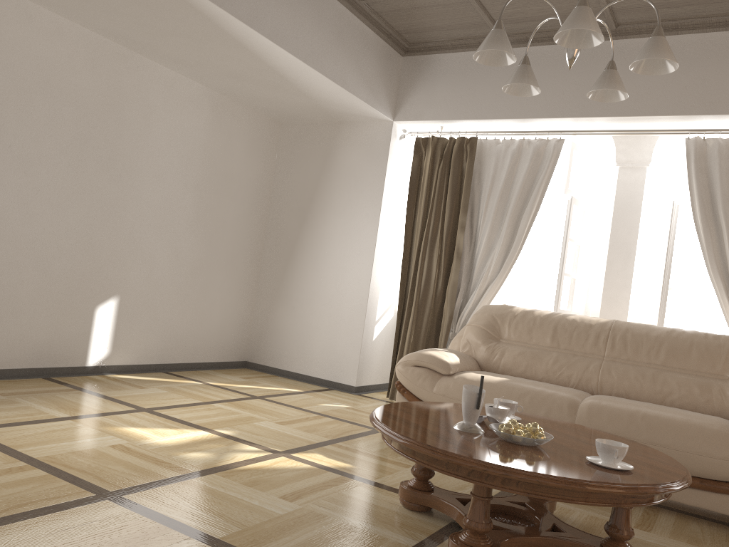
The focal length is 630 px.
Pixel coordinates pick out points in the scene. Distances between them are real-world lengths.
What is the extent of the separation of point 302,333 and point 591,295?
8.21ft

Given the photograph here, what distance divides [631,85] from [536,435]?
310 centimetres

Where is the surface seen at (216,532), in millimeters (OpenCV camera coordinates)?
(-486, 847, 2066)

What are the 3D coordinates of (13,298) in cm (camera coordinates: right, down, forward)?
(-218, 16, 392)

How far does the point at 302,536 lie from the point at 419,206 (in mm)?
3482

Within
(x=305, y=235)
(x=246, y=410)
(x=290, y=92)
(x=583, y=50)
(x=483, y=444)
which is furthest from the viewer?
(x=305, y=235)

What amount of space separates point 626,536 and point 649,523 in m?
0.81

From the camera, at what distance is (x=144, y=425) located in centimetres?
328

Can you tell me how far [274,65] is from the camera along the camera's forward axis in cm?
435

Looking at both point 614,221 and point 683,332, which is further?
point 614,221

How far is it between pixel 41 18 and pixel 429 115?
2824 millimetres

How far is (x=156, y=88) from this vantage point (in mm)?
4673

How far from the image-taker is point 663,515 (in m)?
2.99

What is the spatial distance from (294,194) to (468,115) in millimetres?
1741

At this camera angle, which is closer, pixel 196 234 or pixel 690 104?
pixel 690 104

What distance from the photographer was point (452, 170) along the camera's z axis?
5.10 meters

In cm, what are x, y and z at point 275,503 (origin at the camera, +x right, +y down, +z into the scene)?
(-34, 88, 241)

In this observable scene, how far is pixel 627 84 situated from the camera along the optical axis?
14.4 feet

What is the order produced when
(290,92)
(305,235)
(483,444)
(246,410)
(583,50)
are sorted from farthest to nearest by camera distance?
(305,235)
(290,92)
(583,50)
(246,410)
(483,444)

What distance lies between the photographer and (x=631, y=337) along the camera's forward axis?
3.70 meters

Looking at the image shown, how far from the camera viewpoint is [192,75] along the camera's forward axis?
483 centimetres

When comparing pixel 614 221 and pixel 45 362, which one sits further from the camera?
pixel 614 221

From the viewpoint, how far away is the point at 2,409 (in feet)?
10.5
